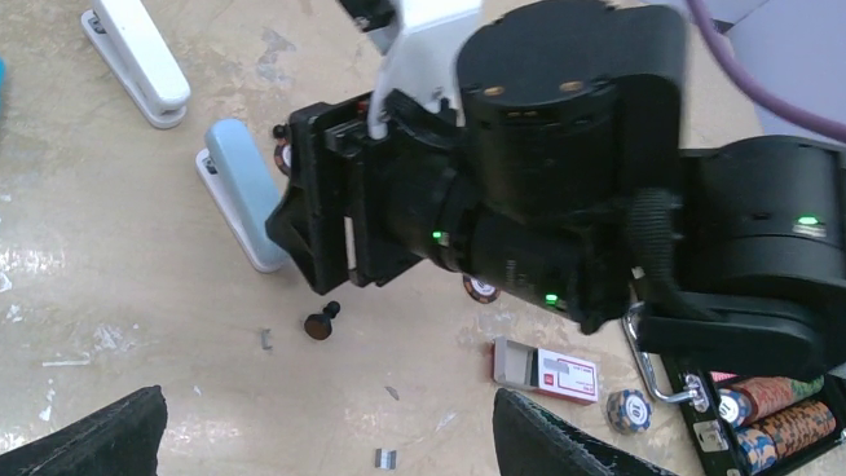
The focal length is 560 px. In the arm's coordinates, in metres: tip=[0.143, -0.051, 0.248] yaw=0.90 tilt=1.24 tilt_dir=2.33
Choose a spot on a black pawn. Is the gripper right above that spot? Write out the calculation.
Black pawn: pixel (317, 322)
Spot straight below the gripper: (195, 469)
Gap right in the image ≈ 0.073 m
Gap up in the image ≈ 0.104 m
Image right, in the arm's axes = (cos(yaw), sin(yaw)) = (cos(0.90), sin(0.90)) = (0.622, 0.783)
Image up, in the arm's axes = (-sin(yaw), cos(yaw)) = (-0.783, 0.622)
Move = gap right × image right + gap up × image up = 0.073 × (0.622, 0.783) + 0.104 × (-0.783, 0.622) = (-0.036, 0.122) m
New position = tip + move = (0.143, -0.051) + (-0.036, 0.122) = (0.107, 0.071) m
Distance to move = √((-0.036)² + 0.122²) = 0.127 m
Lined up (within 0.02 m)? 0.127 ≥ 0.02, so no
